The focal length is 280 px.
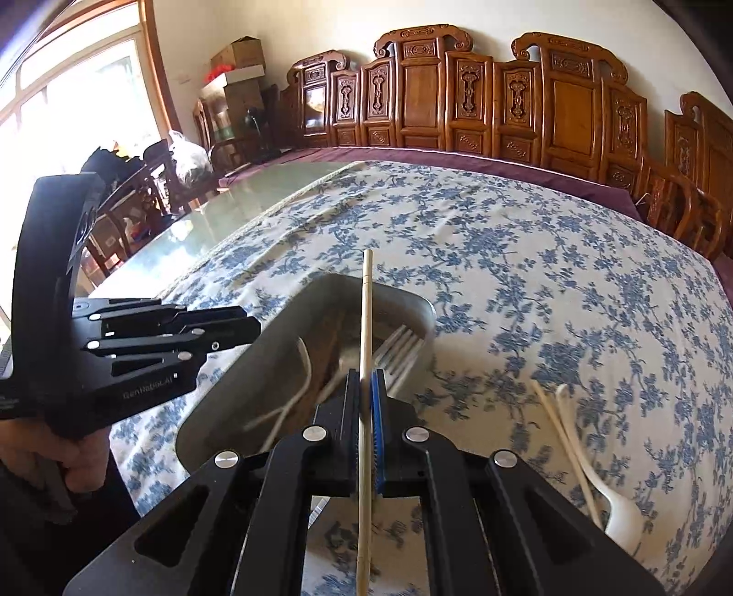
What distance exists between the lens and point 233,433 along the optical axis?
0.20 meters

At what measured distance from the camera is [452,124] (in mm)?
1033

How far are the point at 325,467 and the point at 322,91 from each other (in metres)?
1.86

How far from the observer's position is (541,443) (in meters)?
0.17

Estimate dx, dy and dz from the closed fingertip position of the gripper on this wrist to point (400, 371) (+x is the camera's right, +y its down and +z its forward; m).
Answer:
(0.028, 0.013, 0.095)

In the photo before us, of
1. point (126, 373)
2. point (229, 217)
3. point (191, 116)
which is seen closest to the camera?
point (126, 373)

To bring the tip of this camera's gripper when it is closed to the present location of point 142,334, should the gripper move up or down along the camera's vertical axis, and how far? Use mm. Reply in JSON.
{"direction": "up", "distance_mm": 20}

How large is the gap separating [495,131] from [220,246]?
1.15m

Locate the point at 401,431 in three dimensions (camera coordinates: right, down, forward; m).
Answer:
(0.012, 0.039, 0.084)

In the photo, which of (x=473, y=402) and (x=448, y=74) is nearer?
(x=473, y=402)

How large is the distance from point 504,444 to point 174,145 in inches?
88.42

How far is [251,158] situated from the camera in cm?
152.5

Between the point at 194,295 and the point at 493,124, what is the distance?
1.24 meters

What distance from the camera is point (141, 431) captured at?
21.5cm

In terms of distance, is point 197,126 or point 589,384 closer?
point 589,384

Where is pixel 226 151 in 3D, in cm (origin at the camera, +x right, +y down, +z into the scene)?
(-86.4, -98.3, 141.0)

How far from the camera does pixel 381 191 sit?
52.5cm

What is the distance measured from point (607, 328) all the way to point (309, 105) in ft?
6.14

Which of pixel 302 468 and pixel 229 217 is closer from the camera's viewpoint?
pixel 302 468

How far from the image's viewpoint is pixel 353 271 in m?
0.35

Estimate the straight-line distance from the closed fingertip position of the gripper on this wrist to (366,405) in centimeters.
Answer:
1.7

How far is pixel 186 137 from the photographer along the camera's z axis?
1498 mm

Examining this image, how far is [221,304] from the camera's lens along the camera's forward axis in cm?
34.6

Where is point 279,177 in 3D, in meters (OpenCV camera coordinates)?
(-0.252, -0.388, 0.741)

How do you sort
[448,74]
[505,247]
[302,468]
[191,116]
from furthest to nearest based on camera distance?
[191,116] → [448,74] → [505,247] → [302,468]

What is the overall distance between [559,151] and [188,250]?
130.4 cm

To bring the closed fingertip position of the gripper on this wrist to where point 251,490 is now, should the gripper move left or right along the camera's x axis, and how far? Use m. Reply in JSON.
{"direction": "left", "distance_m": 0.034}
